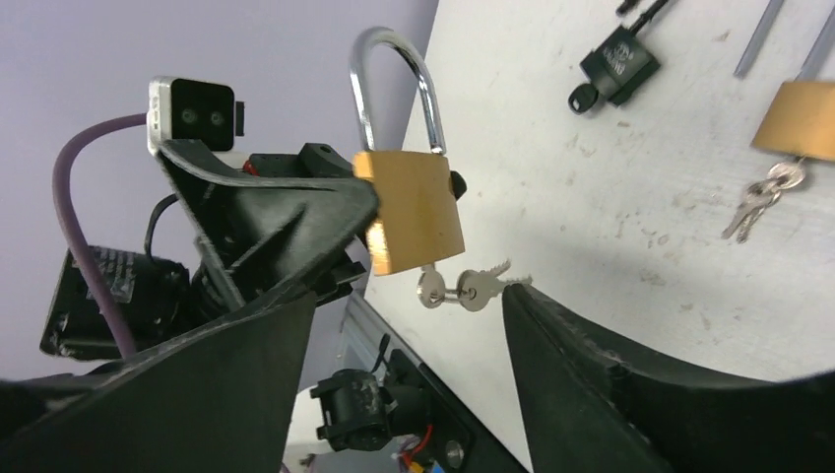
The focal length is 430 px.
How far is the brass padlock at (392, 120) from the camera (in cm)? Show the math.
Physical span ~ 10.4 cm
Opposite edges: (374, 27), (420, 266)
Span in pixels = sqrt((420 - 374)**2 + (266 - 27)**2) = 243 px
Depth = focal length * physical span / span in pixels = 430 * 10.4 / 243 = 18.4 cm
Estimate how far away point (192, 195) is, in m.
0.204
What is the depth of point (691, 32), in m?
0.344
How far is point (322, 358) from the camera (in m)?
0.828
